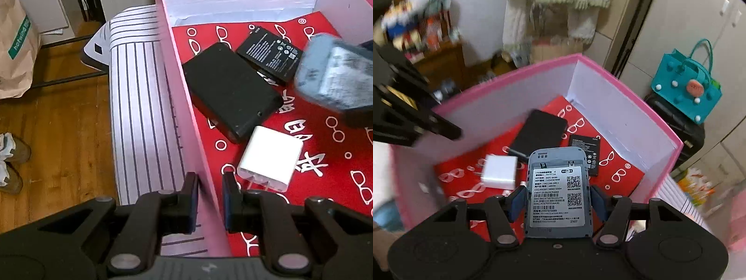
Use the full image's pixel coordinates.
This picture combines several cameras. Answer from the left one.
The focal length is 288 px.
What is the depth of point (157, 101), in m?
0.282
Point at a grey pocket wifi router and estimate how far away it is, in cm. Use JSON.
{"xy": [345, 74], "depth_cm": 20.1}
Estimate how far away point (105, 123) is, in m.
1.018
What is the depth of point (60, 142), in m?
0.975
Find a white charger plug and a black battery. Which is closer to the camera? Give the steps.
White charger plug: at (271, 160), depth ≈ 22.1 cm
Black battery: at (269, 51), depth ≈ 29.8 cm
Comparison: 22.1 < 29.8
Closer: white charger plug
